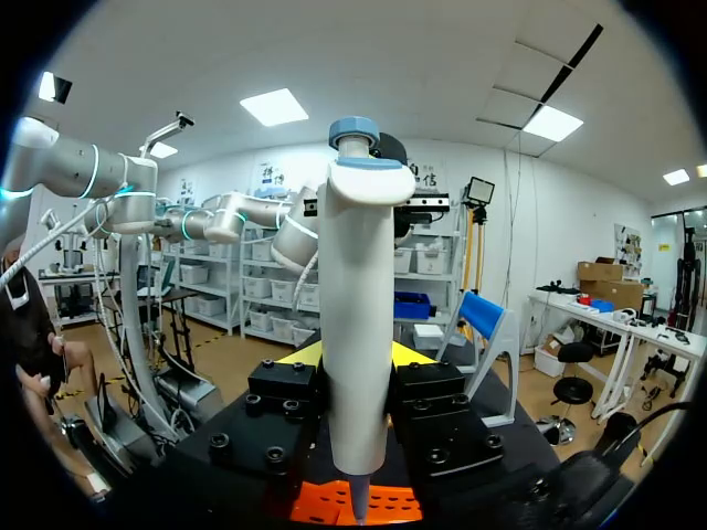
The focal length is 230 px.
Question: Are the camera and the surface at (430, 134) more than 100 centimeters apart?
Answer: yes

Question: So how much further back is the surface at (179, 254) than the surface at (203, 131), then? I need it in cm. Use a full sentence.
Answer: Along the depth axis, the surface at (179, 254) lies beyond the surface at (203, 131) by 36 centimeters.

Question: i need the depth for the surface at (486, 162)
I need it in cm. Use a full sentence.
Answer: In camera coordinates, the surface at (486, 162) has a depth of 249 centimeters.

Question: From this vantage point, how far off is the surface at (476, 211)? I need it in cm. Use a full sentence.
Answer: Along the camera's viewing axis, the surface at (476, 211) is 203 centimeters out.

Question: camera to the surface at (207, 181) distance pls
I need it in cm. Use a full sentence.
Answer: The surface at (207, 181) has a depth from the camera of 321 centimeters.

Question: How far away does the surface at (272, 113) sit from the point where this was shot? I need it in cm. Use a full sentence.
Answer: By my estimate, the surface at (272, 113) is 209 centimeters from the camera.

